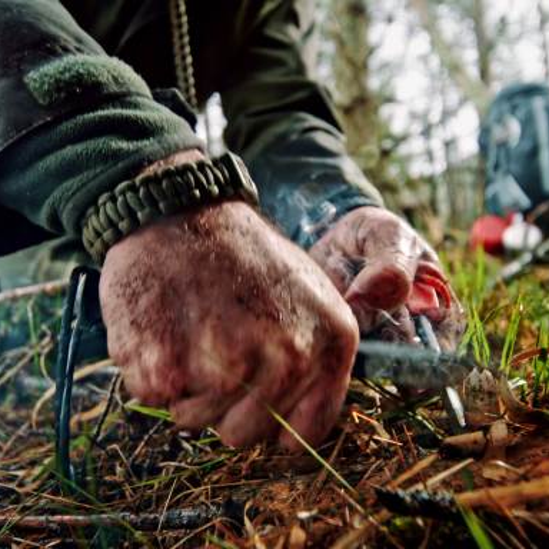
[request] In this picture, how far from the camera is the knife?
a: 280 mm b: 58 mm c: 617 mm d: 128 mm
[reply] a
[request] i need the depth for the dry stick seen at (x=36, y=521)
a: 605 mm b: 298 mm
[reply] b
[request] Now find how far the knife seen at (x=365, y=366) is from the jacket cuff seen at (x=70, y=156).
a: 43 mm b: 84 mm c: 162 mm d: 22 mm
[reply] c
